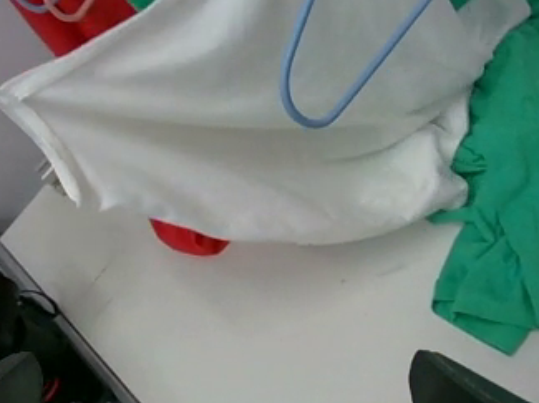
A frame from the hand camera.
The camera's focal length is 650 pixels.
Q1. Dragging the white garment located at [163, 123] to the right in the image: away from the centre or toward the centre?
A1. toward the centre

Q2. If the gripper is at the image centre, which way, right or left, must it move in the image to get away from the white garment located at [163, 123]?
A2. right

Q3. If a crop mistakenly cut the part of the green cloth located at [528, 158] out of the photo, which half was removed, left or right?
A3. right

